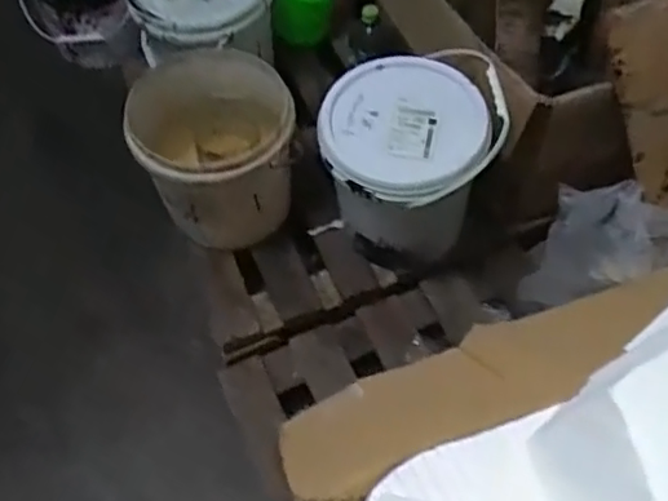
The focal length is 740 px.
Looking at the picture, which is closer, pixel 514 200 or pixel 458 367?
pixel 458 367

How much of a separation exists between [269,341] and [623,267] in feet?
1.93

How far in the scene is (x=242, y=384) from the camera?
126.3 cm

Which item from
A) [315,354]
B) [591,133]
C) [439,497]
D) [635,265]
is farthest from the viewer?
[315,354]

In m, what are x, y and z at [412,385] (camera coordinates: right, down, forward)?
(0.086, 0.147, 0.802)

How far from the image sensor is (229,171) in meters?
1.15

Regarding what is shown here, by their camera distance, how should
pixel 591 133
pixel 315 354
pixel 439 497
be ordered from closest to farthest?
pixel 439 497
pixel 591 133
pixel 315 354

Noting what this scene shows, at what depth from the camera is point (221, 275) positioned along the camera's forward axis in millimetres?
1280

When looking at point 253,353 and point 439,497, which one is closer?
point 439,497

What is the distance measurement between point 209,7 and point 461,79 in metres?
0.49

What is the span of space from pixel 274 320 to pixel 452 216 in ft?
1.21

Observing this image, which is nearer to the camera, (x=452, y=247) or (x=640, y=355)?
(x=640, y=355)

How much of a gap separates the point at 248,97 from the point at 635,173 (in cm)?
63.8

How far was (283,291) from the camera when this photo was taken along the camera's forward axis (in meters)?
1.34

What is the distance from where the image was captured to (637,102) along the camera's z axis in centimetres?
113.5

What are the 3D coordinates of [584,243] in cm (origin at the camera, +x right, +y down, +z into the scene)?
(39.1, -1.1, 114.0)

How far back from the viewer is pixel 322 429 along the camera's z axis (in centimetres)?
73.4

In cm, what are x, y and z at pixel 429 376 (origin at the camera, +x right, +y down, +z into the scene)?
(10.6, 14.0, 81.6)

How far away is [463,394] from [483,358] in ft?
0.17

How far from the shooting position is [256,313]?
128.1 centimetres

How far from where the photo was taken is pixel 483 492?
1.978ft

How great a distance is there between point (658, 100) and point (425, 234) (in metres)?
0.44

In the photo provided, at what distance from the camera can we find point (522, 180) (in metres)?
1.29
